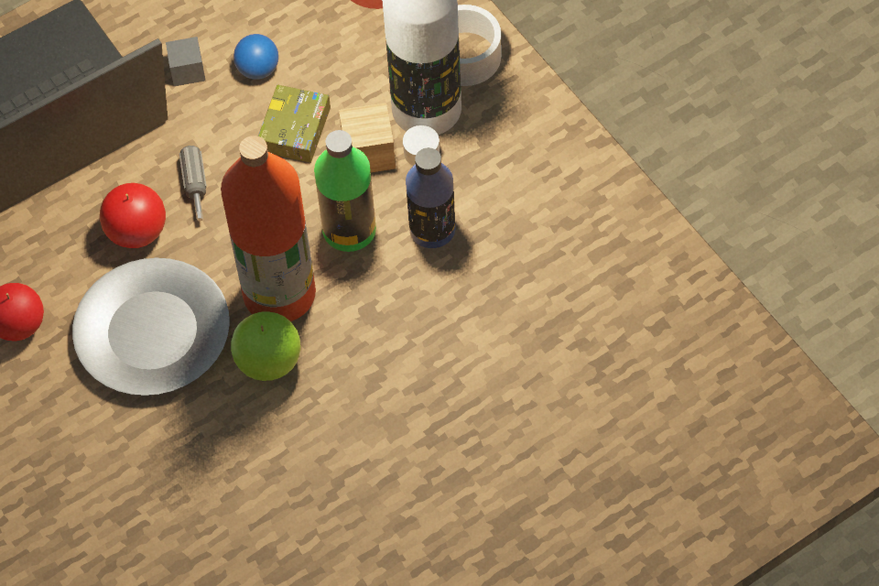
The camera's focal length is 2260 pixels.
The bottle @ (430, 200) and the point at (662, 290) sit about 0.30 metres from each other.
The point at (320, 219) sits 2.72 metres from the camera.
A straight line from the plate @ (150, 326) to the cube @ (185, 61) would be 0.36 metres long.
Along the camera's viewing axis, the cube @ (185, 61) is 2.84 metres out.
Between the bottle @ (430, 200) and the point at (538, 36), the one more in the foreground is the bottle @ (430, 200).
From the point at (417, 114) to the point at (320, 219) it is 0.18 metres.
